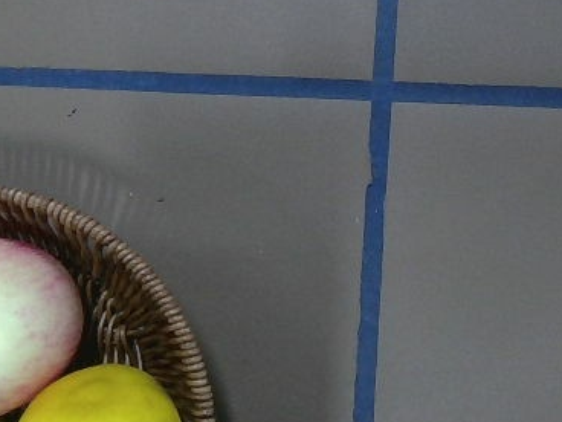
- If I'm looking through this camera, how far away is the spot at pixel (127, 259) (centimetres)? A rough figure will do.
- approximately 32 cm
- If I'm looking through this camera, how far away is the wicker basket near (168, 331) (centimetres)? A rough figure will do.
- approximately 33 cm
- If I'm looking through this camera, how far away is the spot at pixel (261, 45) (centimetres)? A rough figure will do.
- approximately 35 cm
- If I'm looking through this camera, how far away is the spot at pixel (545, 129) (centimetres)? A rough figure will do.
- approximately 33 cm
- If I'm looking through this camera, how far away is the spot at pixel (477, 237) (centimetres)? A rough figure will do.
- approximately 34 cm
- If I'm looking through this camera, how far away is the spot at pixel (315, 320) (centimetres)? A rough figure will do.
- approximately 35 cm
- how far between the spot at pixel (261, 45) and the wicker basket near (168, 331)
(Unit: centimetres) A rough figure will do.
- approximately 14 cm
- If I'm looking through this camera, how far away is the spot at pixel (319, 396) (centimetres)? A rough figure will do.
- approximately 36 cm
